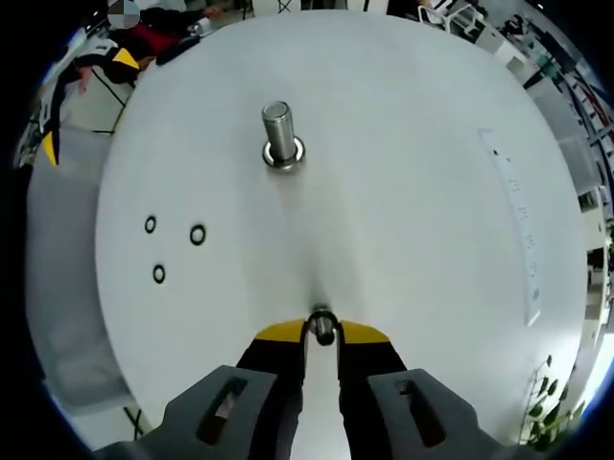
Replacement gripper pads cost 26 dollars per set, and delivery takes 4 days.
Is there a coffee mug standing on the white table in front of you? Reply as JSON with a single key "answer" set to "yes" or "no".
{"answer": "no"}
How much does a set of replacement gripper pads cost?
A set of replacement gripper pads costs 26 dollars.
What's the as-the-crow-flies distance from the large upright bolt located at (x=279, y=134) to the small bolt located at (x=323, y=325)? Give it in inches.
5.0 inches
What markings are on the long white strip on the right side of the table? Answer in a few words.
Small dark printed marks
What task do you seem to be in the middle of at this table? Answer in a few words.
Placing rings on metal pegs
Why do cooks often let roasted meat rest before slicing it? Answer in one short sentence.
Resting helps the meat keep its juices when it is cut.
